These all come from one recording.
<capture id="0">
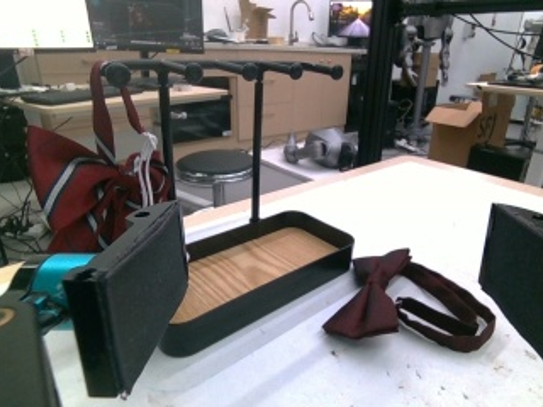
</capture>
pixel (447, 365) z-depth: 0.251 meters
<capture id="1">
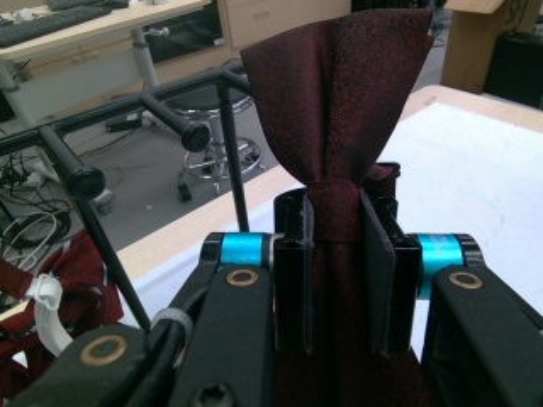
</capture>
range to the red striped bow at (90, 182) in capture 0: 0.234 meters
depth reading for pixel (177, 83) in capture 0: 1.726 meters
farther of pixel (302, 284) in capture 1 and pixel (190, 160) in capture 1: Pixel (190, 160) in capture 1
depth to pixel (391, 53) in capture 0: 1.370 meters
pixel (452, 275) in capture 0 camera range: 0.352 meters
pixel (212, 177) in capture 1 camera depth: 1.500 meters
